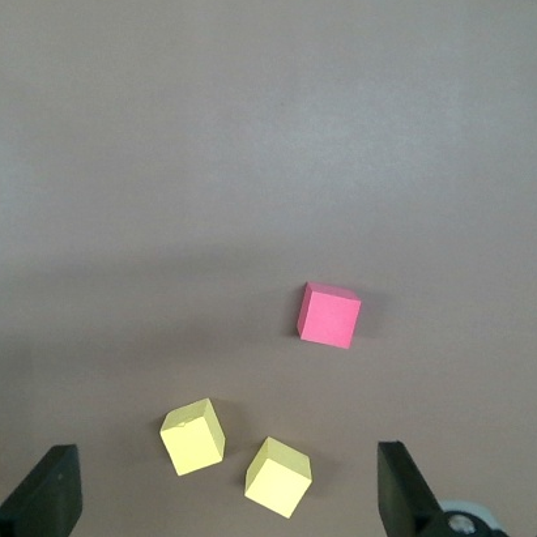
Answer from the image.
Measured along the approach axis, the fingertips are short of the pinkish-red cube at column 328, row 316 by 16.6 inches.
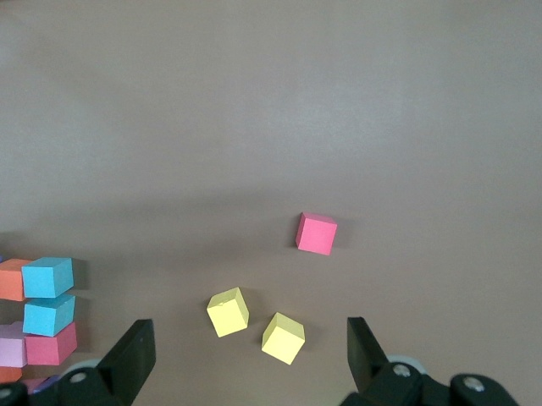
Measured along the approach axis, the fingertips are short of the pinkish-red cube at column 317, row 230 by 16.6 inches.
